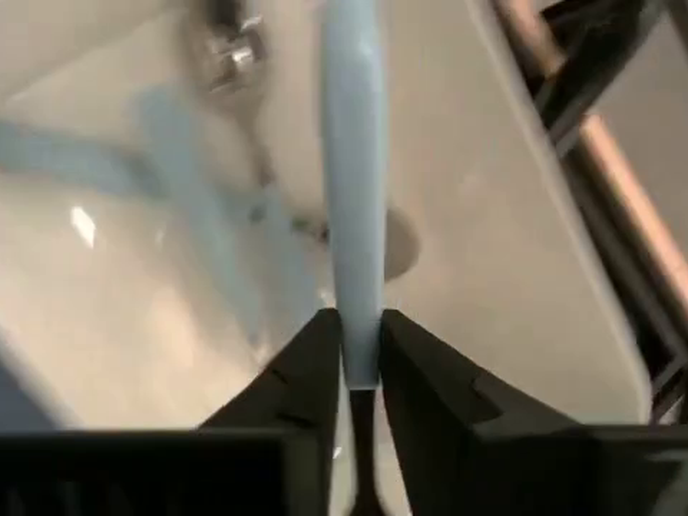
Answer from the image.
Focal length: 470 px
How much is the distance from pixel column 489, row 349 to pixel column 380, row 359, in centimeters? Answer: 11.1
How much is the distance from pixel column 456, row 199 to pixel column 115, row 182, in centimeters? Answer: 12.9
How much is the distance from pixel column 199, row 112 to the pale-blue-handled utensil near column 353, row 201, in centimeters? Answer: 10.4
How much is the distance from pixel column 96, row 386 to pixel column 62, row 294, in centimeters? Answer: 3.7
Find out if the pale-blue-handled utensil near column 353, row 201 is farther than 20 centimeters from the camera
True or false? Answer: false
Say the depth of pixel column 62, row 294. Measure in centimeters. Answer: 16.4
